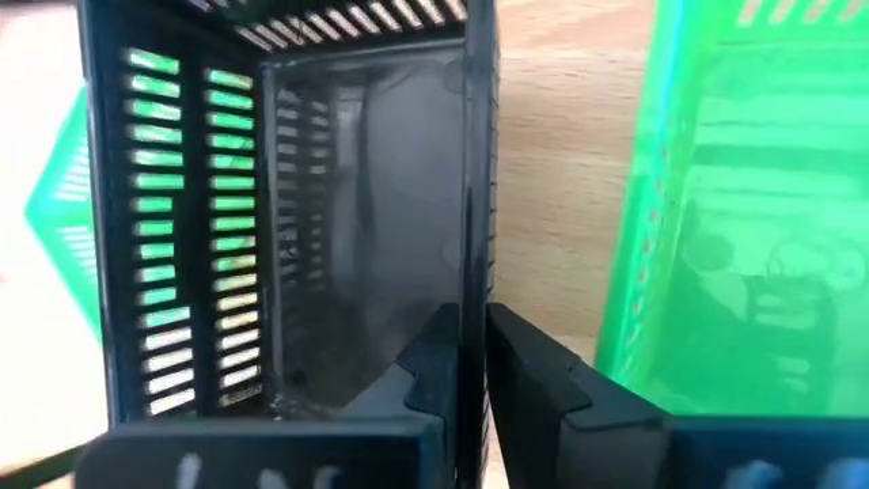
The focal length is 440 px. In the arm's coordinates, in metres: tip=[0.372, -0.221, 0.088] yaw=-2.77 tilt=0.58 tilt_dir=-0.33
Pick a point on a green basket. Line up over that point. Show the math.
Green basket: at (733, 204)
Going straight down, the gripper lands at: (527, 297)
Gap right in the picture ~ 0.061 m
Gap up in the picture ~ 0.029 m
Picture right, in the arm's axes = (cos(yaw), sin(yaw)) = (cos(-2.77), sin(-2.77)) = (-0.932, -0.363)
Picture up, in the arm's axes = (-sin(yaw), cos(yaw)) = (0.363, -0.932)
Move = gap right * picture right + gap up * picture up = 0.061 * (-0.932, -0.363) + 0.029 * (0.363, -0.932) = (-0.046, -0.049) m
Target = tip + move = (0.372, -0.221) + (-0.046, -0.049) = (0.326, -0.270) m
Distance to move = sqrt((-0.046)**2 + (-0.049)**2) = 0.067 m
Lined up to begin with (within 0.02 m)? 0.067 >= 0.02, so no
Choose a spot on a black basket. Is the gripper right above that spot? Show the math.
Black basket: at (341, 204)
Going straight down, the gripper lands at: (527, 297)
Gap right in the picture ~ -0.059 m
Gap up in the picture ~ 0.031 m
Picture right, in the arm's axes = (cos(yaw), sin(yaw)) = (cos(-2.77), sin(-2.77)) = (-0.932, -0.363)
Picture up, in the arm's axes = (-sin(yaw), cos(yaw)) = (0.363, -0.932)
Move = gap right * picture right + gap up * picture up = -0.059 * (-0.932, -0.363) + 0.031 * (0.363, -0.932) = (0.066, -0.007) m
Target = tip + move = (0.372, -0.221) + (0.066, -0.007) = (0.438, -0.228) m
Distance to move = sqrt(0.066**2 + (-0.007)**2) = 0.066 m
Lined up (within 0.02 m)? 0.066 >= 0.02, so no
